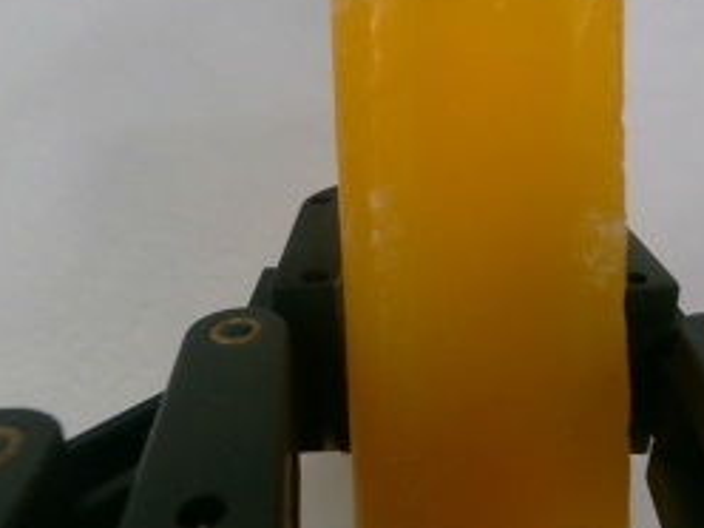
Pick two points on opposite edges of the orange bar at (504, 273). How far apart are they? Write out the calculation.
Physical span ≈ 3.4 cm
Edge pixels: (345, 278), (623, 271)
Apparent span = √((623 − 345)² + (278 − 271)²) = 278 px
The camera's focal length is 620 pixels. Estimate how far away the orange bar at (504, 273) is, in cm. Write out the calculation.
Distance = focal length × physical span ÷ apparent span = 620 × 3.4 ÷ 278 = 7.6 cm
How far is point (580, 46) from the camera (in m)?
0.069
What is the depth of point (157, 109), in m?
0.150
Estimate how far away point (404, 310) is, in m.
0.073
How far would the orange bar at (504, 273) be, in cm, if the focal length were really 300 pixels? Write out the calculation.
Distance = focal length × physical span ÷ apparent span = 300 × 3.4 ÷ 278 = 3.7 cm
